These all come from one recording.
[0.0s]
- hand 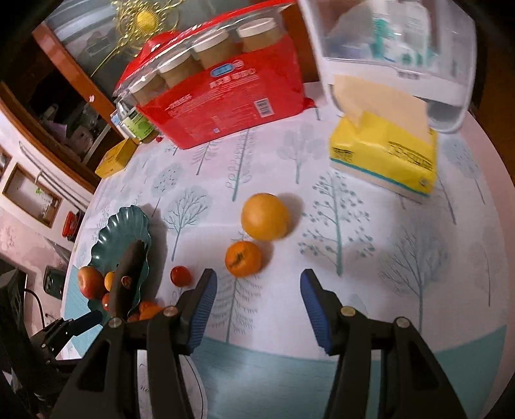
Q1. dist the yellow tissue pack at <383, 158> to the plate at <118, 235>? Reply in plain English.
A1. Somewhere around 46.9 centimetres.

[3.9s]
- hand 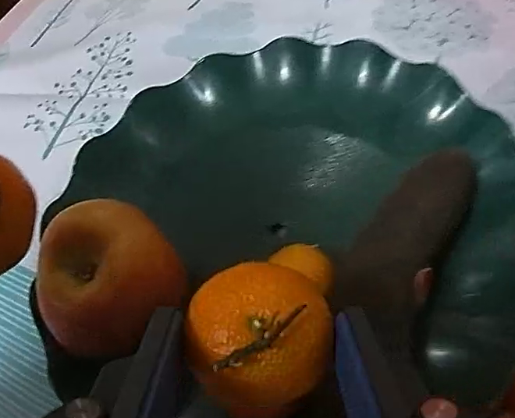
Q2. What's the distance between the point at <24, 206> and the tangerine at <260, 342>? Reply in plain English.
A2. Somewhere around 9.3 centimetres.

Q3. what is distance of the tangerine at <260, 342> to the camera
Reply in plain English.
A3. The depth is 11.1 centimetres.

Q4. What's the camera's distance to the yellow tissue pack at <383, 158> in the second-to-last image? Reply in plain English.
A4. It's about 17.1 centimetres away.

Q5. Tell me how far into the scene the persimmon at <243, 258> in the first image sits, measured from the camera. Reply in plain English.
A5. Estimated at 19.4 centimetres.

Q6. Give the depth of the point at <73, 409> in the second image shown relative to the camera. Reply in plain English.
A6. 7.8 centimetres or so.

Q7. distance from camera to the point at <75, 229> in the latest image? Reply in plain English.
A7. That's 18.0 centimetres.

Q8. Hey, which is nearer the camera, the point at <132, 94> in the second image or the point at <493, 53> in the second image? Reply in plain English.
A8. The point at <493, 53> in the second image sits closer.

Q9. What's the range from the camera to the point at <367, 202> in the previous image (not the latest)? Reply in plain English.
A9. Roughly 20.6 centimetres.

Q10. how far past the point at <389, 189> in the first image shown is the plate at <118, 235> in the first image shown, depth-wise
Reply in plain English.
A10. The plate at <118, 235> in the first image shown sits 14.1 centimetres further back.

